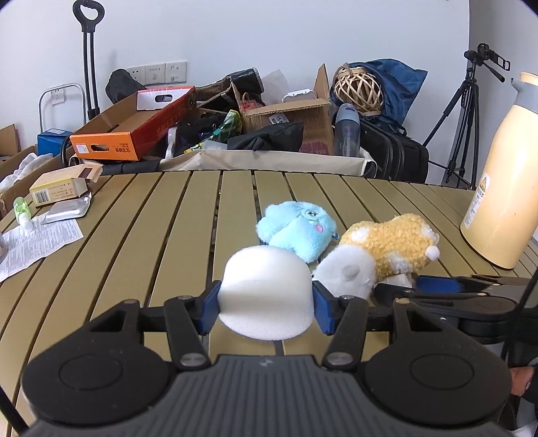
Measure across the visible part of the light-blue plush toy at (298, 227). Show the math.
Physical span ≈ 8.7 cm
Edge pixels: (264, 212), (330, 242)
Span in the image = sqrt((330 - 264)^2 + (242 - 212)^2) = 72 px
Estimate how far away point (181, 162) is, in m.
0.501
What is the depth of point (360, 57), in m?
0.827
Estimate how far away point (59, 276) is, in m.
0.219
